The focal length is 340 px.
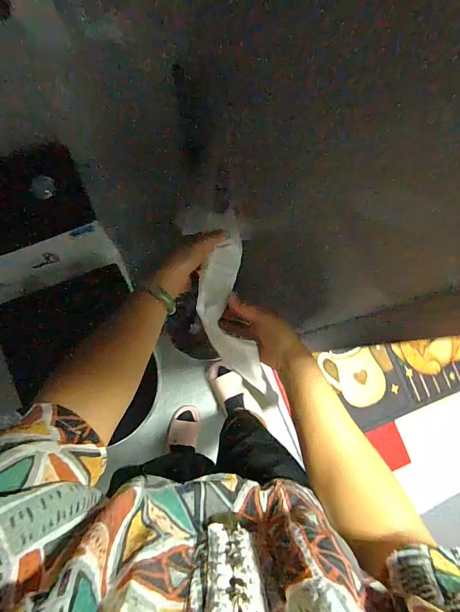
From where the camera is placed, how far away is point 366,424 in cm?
144.4

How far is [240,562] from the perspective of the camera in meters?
0.247

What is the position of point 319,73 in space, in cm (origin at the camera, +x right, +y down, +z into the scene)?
(16.1, -42.1, 60.5)

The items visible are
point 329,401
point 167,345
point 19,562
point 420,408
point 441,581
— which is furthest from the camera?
point 420,408

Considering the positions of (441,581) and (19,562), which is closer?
(19,562)

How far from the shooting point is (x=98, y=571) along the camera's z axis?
0.675ft

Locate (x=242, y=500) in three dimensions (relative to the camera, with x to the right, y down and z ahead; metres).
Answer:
(0.013, 0.202, 0.347)

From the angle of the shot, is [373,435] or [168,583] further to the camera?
[373,435]

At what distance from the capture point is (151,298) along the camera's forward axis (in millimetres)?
454

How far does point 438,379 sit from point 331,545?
1544 millimetres

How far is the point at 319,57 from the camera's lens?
58.5cm

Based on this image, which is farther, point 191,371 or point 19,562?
point 191,371

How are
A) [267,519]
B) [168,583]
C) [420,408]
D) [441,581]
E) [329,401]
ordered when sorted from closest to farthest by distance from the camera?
[168,583]
[441,581]
[267,519]
[329,401]
[420,408]

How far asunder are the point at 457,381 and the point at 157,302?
160.5 cm

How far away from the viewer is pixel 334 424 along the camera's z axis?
0.407m

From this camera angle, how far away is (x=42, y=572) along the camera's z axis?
0.681 ft

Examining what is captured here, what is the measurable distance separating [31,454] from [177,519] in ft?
0.461

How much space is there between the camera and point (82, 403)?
1.221ft

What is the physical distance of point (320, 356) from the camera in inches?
56.97

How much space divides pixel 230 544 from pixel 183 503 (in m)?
0.074

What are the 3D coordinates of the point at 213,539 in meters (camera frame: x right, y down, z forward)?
(-0.014, 0.198, 0.284)

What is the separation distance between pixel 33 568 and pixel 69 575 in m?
0.039

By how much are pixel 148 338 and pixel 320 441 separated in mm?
252
